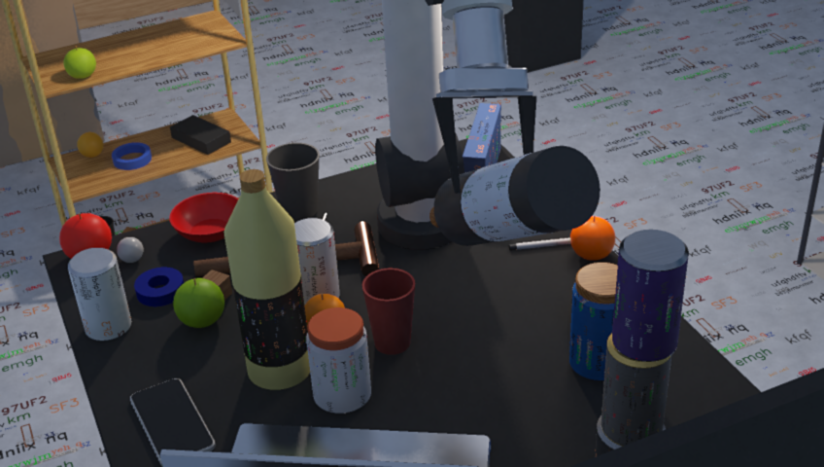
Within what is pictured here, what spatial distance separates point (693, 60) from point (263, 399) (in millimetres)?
2835

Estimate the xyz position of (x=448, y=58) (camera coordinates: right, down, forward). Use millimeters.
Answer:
(130, -622, 4034)

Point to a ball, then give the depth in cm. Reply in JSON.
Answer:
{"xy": [129, 249], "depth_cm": 173.6}

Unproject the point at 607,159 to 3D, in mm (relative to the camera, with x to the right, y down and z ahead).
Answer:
(596, -226, 3443)

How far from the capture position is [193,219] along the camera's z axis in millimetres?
1837

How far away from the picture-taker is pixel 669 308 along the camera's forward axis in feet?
3.586

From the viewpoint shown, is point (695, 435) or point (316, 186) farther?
point (316, 186)

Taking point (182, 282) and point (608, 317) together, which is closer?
point (608, 317)

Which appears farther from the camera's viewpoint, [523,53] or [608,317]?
[523,53]

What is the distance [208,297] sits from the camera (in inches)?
62.63

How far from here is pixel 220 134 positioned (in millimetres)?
2984

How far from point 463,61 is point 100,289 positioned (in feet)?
2.011

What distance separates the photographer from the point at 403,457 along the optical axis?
138.8 cm

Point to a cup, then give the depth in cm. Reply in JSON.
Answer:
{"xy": [390, 312], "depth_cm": 150.7}

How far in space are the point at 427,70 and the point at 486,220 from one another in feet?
1.401

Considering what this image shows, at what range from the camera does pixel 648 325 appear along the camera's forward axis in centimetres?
110.2

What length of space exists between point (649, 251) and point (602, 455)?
258 millimetres

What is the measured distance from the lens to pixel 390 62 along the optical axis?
162.3 centimetres

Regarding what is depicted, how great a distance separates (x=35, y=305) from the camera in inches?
117.06
